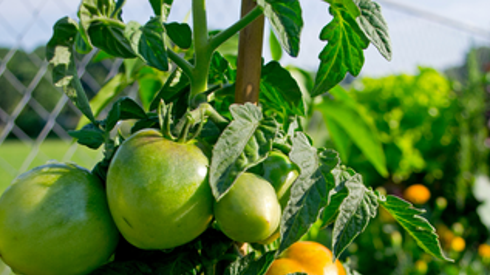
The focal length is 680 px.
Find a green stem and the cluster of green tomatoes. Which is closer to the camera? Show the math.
Green stem: pixel (234, 28), depth ≈ 42.1 cm
Cluster of green tomatoes: pixel (130, 207), depth ≈ 38.0 cm
Comparison: 38.0 < 42.1
Closer to the camera: cluster of green tomatoes
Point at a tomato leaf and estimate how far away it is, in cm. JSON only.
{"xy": [306, 189], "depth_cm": 39.4}
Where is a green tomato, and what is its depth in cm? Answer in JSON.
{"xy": [54, 224], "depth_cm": 38.5}
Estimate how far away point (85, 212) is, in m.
0.40
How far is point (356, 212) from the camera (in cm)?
40.2
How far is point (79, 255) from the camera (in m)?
0.40
